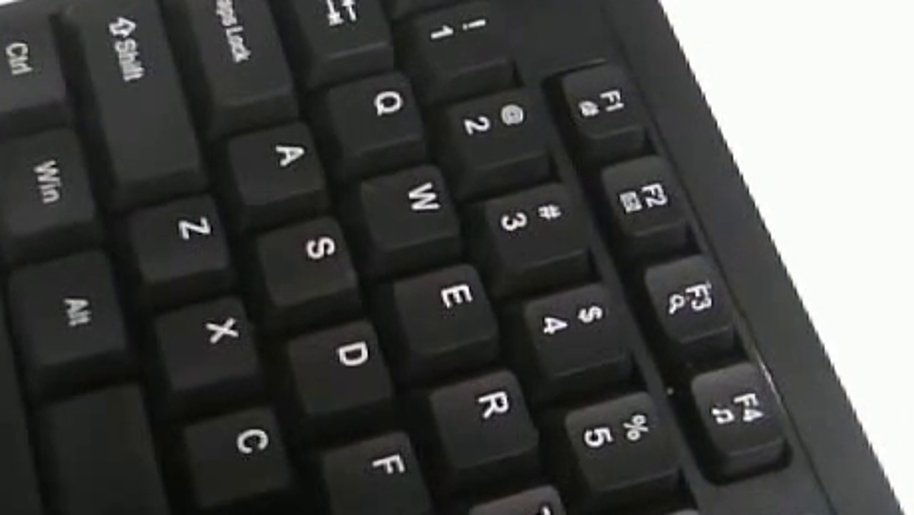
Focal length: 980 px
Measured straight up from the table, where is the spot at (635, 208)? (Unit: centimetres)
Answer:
Its height is 2.0 cm.
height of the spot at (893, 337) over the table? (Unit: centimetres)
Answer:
Its height is 0.0 cm.
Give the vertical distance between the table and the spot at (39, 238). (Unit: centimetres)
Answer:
Its height is 1.6 cm.
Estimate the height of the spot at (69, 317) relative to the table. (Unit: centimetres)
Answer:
It's 1.7 cm up.
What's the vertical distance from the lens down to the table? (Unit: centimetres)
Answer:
The camera is at 16.1 cm.
